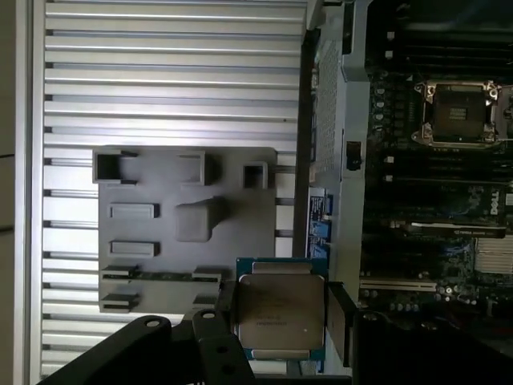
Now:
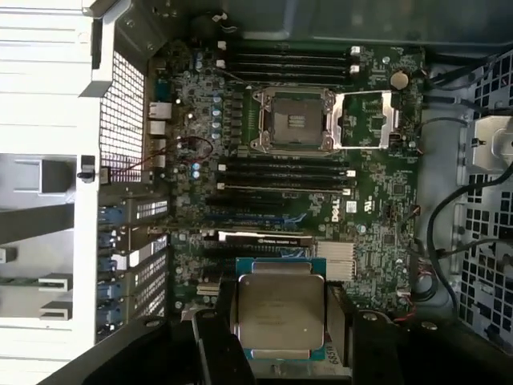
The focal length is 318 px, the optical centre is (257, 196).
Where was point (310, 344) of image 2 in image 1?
moved
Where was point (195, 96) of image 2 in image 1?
hidden
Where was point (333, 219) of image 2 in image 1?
[492, 212]
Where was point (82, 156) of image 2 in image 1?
[349, 143]
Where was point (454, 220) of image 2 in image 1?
out of view
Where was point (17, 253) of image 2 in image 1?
[160, 247]
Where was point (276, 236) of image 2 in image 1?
[473, 227]
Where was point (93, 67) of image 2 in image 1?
[344, 52]
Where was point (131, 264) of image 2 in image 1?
hidden
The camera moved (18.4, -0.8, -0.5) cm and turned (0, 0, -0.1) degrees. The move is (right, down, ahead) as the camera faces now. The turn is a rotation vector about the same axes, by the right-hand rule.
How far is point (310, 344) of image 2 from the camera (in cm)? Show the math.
Match in image 1: it moved, so can't triangulate
Estimated depth ≈ 15.8 cm
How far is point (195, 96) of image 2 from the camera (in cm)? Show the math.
Match in image 1: hidden, so can't triangulate
Estimated depth ≈ 36.5 cm
